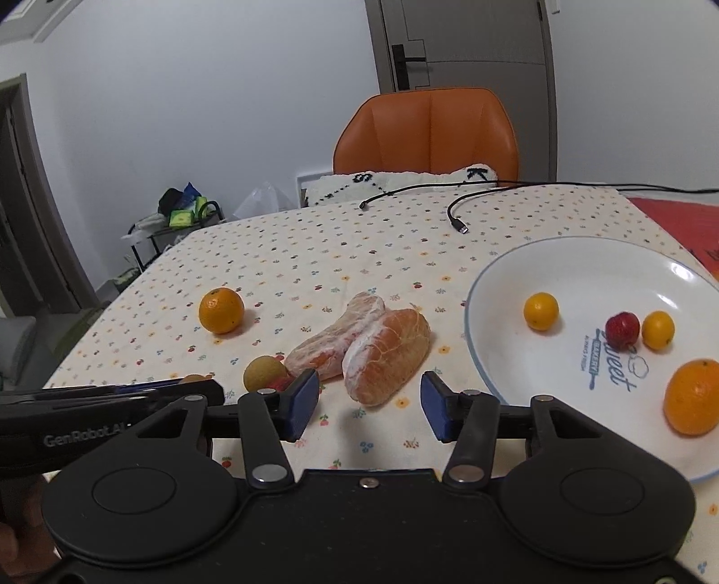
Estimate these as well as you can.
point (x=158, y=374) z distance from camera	229 mm.
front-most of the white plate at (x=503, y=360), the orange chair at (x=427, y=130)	The white plate.
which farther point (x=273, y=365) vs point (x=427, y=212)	Point (x=427, y=212).
